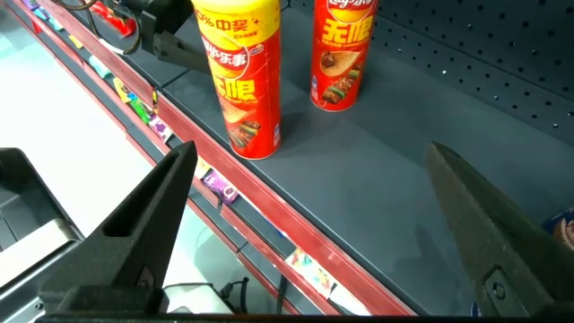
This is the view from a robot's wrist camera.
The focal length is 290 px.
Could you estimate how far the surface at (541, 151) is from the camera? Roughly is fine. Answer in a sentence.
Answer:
From the lens, the surface at (541, 151) is about 36 centimeters away.
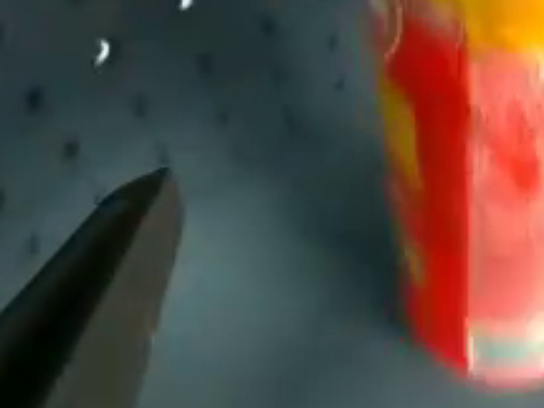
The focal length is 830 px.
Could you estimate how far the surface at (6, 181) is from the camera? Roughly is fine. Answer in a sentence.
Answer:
From the lens, the surface at (6, 181) is about 27 centimeters away.
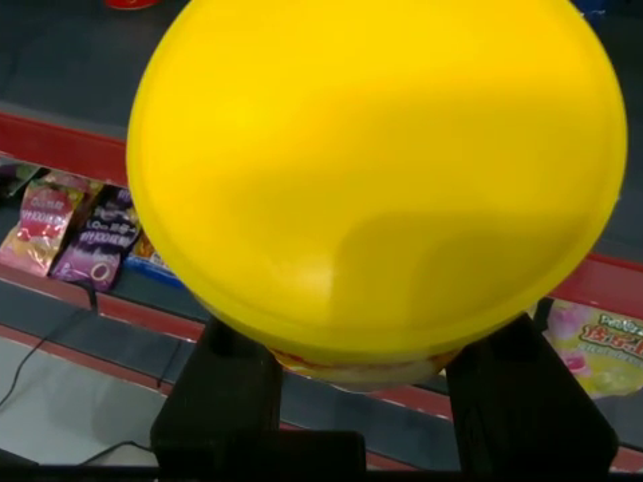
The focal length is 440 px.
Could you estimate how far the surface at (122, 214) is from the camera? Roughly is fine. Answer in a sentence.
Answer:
From the lens, the surface at (122, 214) is about 80 centimeters away.
